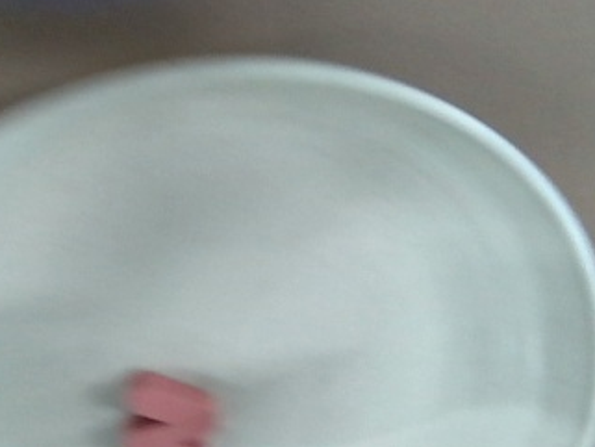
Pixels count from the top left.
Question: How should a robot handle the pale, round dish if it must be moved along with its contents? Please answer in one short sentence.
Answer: It should be gripped firmly by the rim and kept level so that nothing slides out.

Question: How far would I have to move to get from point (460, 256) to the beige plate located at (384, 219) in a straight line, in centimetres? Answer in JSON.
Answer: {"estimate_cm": 2.2}

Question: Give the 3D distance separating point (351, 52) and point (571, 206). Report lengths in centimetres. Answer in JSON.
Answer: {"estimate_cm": 7.4}

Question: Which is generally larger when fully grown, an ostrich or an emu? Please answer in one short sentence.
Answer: A fully grown ostrich is generally larger than an emu.

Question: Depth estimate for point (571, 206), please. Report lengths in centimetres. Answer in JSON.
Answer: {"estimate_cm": 19.7}

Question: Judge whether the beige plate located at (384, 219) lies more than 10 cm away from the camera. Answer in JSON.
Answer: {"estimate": true}

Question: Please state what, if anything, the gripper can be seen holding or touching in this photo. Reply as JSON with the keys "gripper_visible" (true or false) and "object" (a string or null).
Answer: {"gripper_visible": false, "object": null}

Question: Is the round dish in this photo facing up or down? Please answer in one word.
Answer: Up

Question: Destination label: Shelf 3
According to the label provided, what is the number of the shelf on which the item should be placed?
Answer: Shelf number 3

